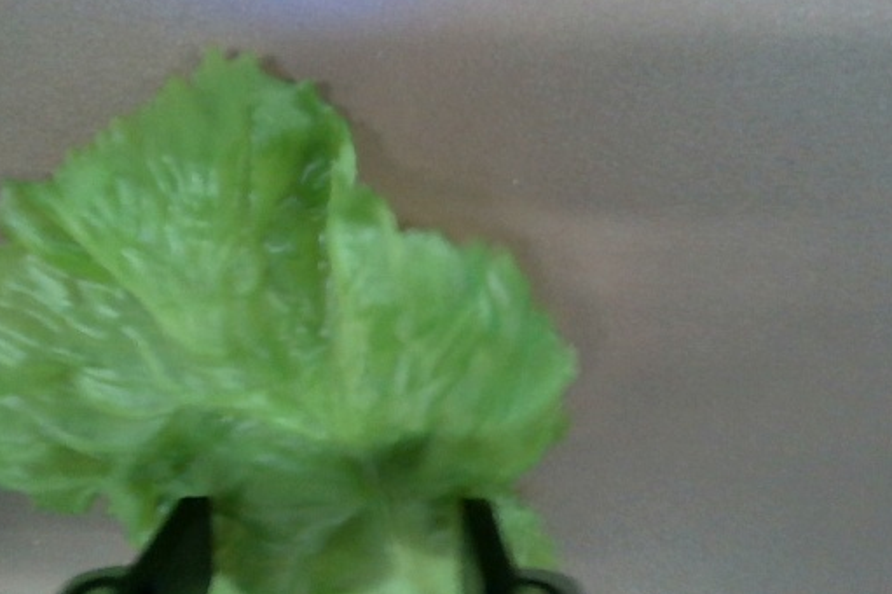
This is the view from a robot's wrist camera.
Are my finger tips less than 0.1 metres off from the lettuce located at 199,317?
yes
